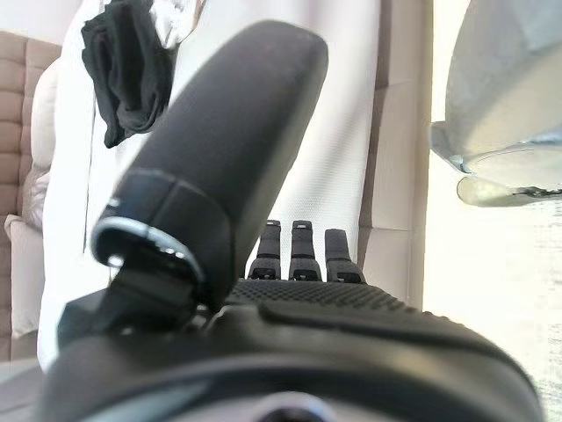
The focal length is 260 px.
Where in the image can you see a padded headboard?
(22, 132)

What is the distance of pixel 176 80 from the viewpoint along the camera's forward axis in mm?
495

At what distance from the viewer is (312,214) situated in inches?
15.95

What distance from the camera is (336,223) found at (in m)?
0.403

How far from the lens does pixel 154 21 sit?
1.560 feet
